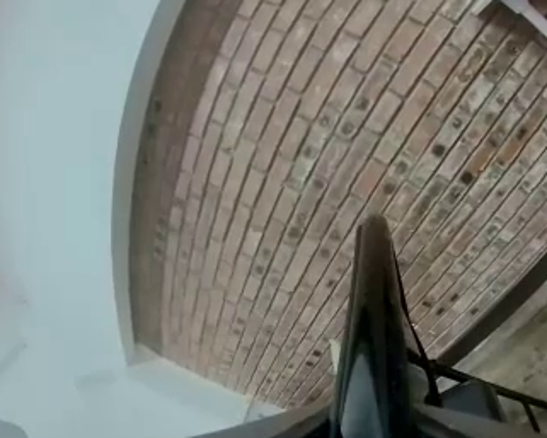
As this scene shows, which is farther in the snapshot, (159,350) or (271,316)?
(159,350)

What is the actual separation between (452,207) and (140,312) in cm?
142.6

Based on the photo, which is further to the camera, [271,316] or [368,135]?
[271,316]

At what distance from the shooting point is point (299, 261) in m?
0.85

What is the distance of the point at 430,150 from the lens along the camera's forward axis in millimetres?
595

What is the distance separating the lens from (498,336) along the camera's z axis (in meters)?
0.61

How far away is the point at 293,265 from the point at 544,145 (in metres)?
0.85

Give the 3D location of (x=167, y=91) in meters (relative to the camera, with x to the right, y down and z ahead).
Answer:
(-0.337, -0.391, 0.816)

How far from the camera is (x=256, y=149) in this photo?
30.47 inches

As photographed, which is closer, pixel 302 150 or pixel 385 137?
pixel 385 137

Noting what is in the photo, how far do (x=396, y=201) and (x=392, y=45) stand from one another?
41.3 centimetres

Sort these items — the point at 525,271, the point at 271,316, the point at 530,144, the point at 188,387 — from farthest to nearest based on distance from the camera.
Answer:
the point at 188,387, the point at 271,316, the point at 525,271, the point at 530,144

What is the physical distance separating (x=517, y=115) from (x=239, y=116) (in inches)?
29.70

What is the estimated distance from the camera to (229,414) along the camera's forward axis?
3.860 feet

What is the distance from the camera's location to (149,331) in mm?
1306

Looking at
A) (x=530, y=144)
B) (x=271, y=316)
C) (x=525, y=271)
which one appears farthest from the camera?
(x=271, y=316)

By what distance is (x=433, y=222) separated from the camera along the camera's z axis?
645 mm

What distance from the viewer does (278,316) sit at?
0.96m

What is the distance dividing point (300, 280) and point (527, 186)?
78.2 centimetres

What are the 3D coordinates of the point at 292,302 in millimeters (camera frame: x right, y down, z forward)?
(58, 301, 917)

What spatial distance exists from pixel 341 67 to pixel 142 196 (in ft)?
2.57

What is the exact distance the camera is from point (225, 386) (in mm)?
1290

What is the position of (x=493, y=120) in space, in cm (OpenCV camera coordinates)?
(53.1, -29.4, 50.3)
